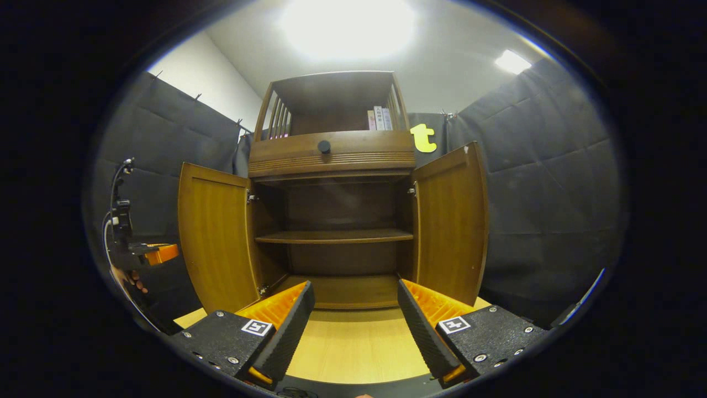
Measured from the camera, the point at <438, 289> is 37.5 cm away.
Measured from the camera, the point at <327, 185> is 89.6 cm away.
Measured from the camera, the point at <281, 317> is 8.6 cm away.
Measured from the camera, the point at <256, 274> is 50.8 cm away.
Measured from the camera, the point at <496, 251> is 68.7 cm away.
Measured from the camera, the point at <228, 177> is 41.4 cm away.
